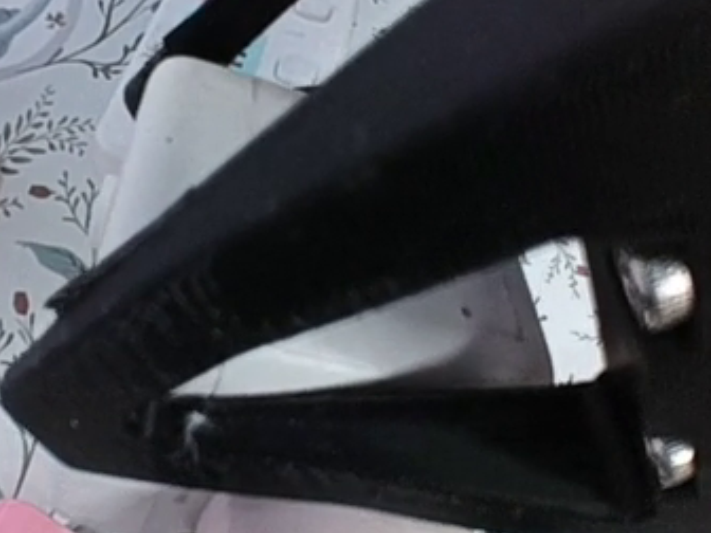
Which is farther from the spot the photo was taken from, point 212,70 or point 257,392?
The farther one is point 212,70.
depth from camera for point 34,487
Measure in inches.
9.5 inches or so.
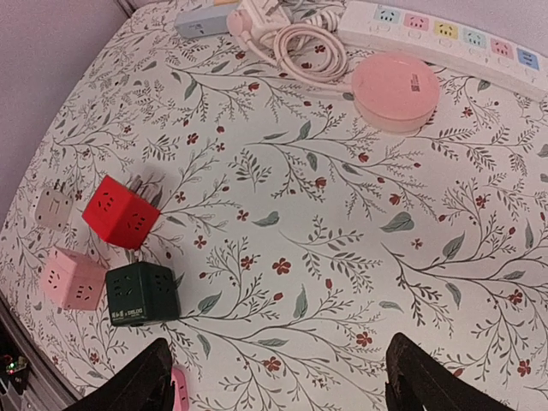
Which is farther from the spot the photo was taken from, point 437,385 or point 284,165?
The farther one is point 284,165.
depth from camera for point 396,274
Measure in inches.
9.9 inches or so.
